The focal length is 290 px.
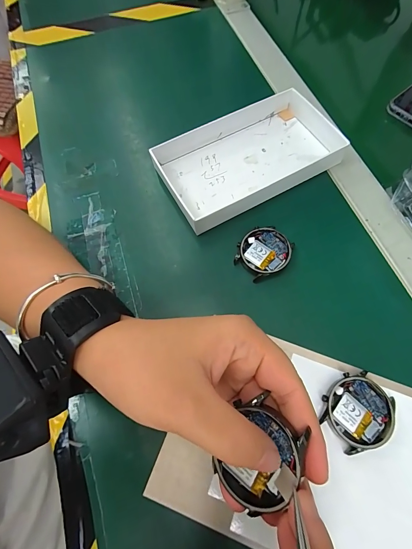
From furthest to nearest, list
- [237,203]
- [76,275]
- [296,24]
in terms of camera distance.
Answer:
1. [296,24]
2. [237,203]
3. [76,275]

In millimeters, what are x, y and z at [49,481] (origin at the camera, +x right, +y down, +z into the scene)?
(-157, 208, 310)

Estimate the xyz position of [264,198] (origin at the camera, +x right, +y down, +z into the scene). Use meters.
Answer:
(0.058, -0.075, 0.279)

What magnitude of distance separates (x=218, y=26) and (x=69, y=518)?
634 mm

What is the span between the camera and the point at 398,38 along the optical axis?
62.1 cm

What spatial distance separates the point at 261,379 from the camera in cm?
15.2

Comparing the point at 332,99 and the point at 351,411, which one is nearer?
the point at 351,411

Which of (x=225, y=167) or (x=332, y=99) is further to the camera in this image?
(x=332, y=99)

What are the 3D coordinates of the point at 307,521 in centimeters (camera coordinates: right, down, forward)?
(4.2, 10.2, 12.3)

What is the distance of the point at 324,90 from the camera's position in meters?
0.669

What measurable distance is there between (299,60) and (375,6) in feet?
0.558

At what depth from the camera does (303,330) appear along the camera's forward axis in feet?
0.952

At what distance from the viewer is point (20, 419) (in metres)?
0.140

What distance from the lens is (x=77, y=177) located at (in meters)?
0.309

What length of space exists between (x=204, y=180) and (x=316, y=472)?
0.254 metres

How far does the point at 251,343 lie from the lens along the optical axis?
0.152 m

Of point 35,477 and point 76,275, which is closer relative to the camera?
point 76,275

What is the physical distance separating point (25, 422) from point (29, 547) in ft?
0.791

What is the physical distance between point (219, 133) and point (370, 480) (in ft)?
1.077

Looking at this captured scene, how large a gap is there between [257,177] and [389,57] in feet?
2.217

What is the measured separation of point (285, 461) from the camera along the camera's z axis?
0.459 ft

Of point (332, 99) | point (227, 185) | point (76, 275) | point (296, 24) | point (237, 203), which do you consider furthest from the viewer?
point (332, 99)

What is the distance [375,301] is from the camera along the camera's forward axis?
0.852ft
